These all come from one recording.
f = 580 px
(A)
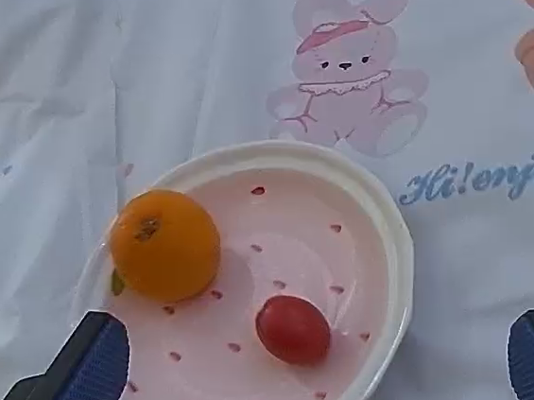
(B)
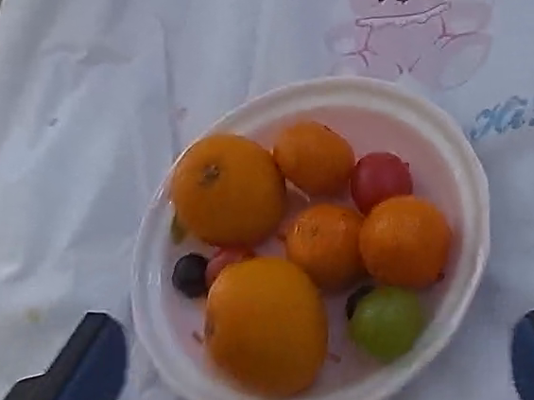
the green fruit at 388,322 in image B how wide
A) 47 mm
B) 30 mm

B)

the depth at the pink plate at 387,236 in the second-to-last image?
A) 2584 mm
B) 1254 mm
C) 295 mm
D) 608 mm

C)

